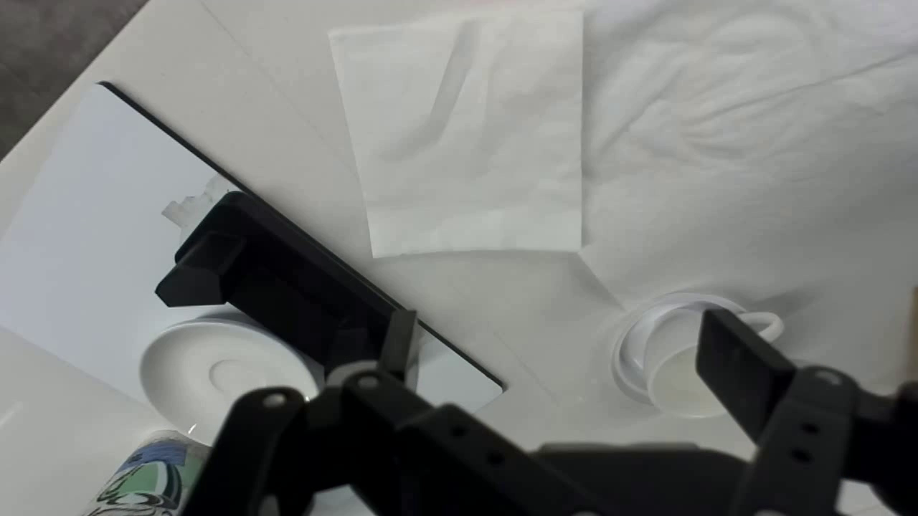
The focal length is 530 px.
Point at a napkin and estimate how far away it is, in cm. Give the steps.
Location: (472, 137)
Endpoints: (351, 136), (581, 128)
Size in pixels = √((581 − 351)² + (136 − 128)²) = 230 px
True size ≈ 12.1 cm
Depth = focal length × true size ÷ size in pixels = 530 × 12.1 ÷ 230 = 27.9 cm
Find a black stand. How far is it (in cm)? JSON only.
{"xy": [287, 294], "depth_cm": 31.4}
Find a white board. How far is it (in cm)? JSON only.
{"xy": [79, 215], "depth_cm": 31.0}
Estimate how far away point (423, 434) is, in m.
0.090
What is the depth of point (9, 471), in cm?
45.0
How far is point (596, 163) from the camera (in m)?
0.284
